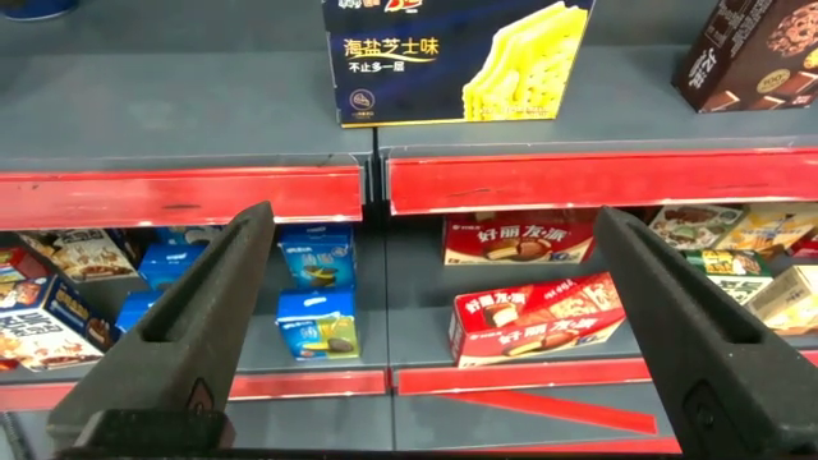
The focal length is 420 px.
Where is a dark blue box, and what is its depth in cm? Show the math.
Pixel: (455, 58)
Edges: (331, 63), (573, 63)
Apparent size = 573 - 331 = 242 px
Actual size ≈ 16.4 cm
Depth = focal length * actual size / apparent size = 420 * 16.4 / 242 = 28.5 cm
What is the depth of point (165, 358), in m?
0.071
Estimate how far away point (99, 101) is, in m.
0.330
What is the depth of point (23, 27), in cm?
39.3
